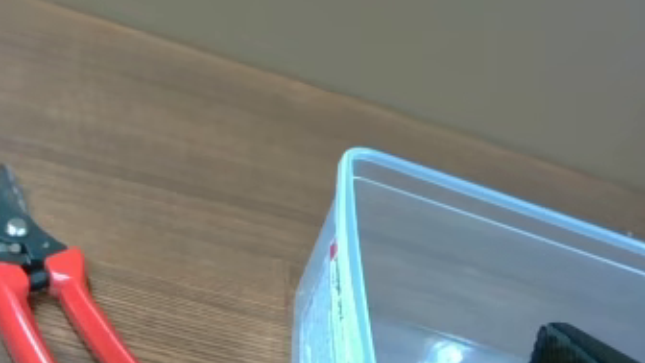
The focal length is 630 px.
What's the distance to the point at column 340, row 72 from the camera position?
A: 132in
B: 76in
C: 25in
D: 44in
C
Give me the direct distance from the point at column 482, row 362 to the point at column 108, row 127.
A: 17in
B: 12in
B
How far into the scene is the point at column 457, row 267, counting from the camera?
A: 4in
B: 14in
C: 2in
D: 8in
B
Distance from camera to the point at column 461, row 22 minus distance to the point at column 208, row 319: what is it?
A: 1in
B: 11in
C: 3in
D: 6in
B
